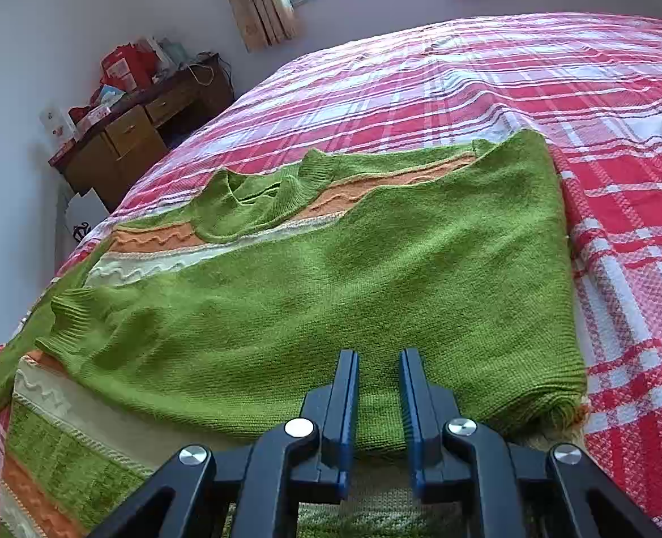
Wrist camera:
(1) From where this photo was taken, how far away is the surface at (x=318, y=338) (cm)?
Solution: 13.6 centimetres
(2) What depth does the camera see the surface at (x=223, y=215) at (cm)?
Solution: 27.7 centimetres
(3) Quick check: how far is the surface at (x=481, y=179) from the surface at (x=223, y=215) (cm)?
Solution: 20.0 centimetres
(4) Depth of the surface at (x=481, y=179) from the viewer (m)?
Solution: 0.162 metres
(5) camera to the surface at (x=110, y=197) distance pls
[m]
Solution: 1.504 metres
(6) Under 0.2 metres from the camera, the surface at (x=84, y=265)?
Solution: no
